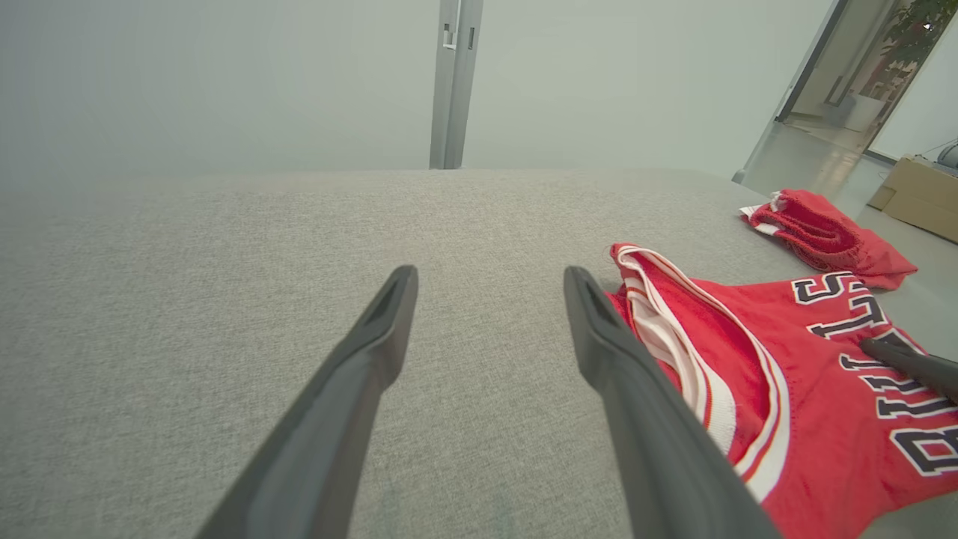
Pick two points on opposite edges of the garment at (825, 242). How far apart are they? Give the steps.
Actual span ≈ 6.4 cm
Endpoints: (811, 265), (844, 215)
Span in pixels = √((844 - 811)² + (265 - 215)²) = 60 px
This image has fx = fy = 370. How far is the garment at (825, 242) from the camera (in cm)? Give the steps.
Depth = focal length × actual span / span in pixels = 370 × 6.4 / 60 = 39.5 cm
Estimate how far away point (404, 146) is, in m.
0.702
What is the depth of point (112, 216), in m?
0.269
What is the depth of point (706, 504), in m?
0.052
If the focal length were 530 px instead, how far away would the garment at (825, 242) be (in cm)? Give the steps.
Depth = focal length × actual span / span in pixels = 530 × 6.4 / 60 = 56.5 cm
